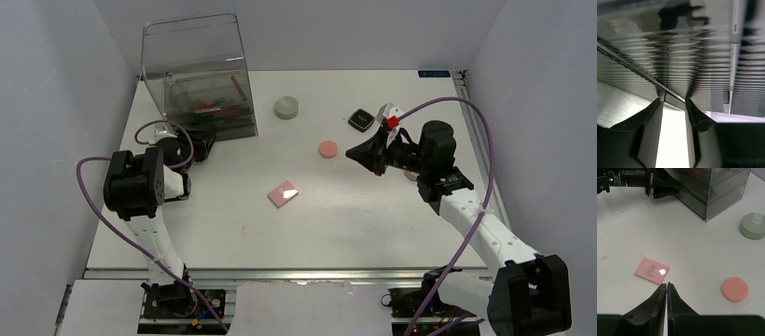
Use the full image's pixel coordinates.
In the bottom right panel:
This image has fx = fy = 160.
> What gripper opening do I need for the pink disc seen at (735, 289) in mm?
58mm
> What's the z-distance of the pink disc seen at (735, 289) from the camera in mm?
353mm
